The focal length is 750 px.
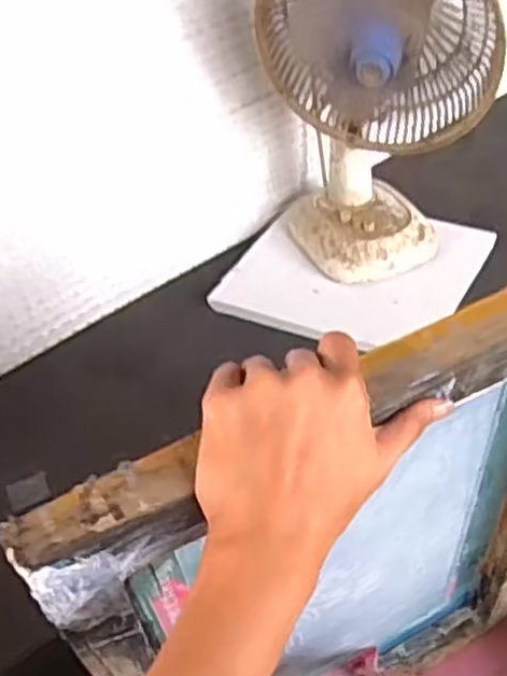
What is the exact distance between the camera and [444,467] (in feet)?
1.60

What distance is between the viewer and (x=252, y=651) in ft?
0.89

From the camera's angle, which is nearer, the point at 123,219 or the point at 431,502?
the point at 431,502

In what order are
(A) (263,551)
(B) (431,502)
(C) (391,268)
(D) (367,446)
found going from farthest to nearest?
(C) (391,268) → (B) (431,502) → (D) (367,446) → (A) (263,551)

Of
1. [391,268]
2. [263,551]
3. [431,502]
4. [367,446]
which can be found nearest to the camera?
[263,551]

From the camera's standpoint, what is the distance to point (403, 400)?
352 mm

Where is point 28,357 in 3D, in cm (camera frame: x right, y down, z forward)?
(-23.1, 2.9, 83.3)

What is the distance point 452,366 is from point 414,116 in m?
0.51

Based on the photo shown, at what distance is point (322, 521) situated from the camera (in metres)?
0.30

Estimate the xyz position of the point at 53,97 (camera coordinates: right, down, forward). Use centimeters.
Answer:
(-17.8, -20.9, 79.2)

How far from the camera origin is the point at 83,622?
0.33m

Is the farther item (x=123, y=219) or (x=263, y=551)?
(x=123, y=219)

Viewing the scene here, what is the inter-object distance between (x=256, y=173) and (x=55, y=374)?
1.089ft

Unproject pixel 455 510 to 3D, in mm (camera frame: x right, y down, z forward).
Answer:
(154, 131, 544)

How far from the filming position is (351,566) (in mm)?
520

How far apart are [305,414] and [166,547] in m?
0.09

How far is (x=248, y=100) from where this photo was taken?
0.89 metres

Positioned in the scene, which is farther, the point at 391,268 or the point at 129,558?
the point at 391,268

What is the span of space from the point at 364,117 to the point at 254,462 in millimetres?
600

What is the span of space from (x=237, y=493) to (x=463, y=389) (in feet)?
0.45

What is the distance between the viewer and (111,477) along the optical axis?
322mm

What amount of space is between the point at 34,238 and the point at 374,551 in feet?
1.58

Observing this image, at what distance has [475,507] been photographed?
1.840 ft
